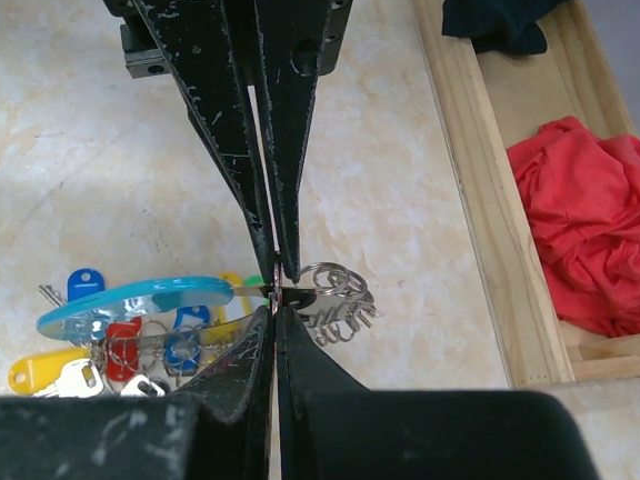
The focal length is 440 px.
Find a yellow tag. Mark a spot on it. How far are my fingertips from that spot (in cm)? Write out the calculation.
Where the fingertips would meet: at (278, 316), depth ≈ 14.9 cm
Yellow tag: at (31, 372), depth ≈ 25.6 cm
Forward = object depth - fingertip depth = 25.6 - 14.9 = 10.7 cm
Right of the fingertips ≈ -15.0 cm
Down from the fingertips ≈ 4.9 cm
Total distance = √(forward² + right² + down²) = √(10.7² + (-15.0)² + 4.9²) = 19.1 cm
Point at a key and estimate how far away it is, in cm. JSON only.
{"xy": [81, 380], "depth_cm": 26.3}
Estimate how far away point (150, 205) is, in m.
0.323
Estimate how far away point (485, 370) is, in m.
0.373
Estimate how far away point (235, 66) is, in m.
0.110
